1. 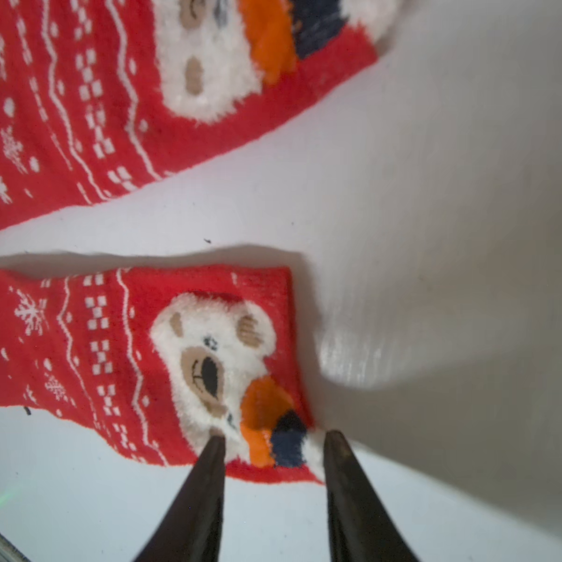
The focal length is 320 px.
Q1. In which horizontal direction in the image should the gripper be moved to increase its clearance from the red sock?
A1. right

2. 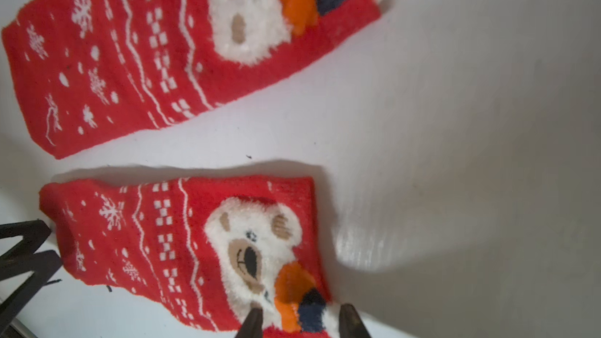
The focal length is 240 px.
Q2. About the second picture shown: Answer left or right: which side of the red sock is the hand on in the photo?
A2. right

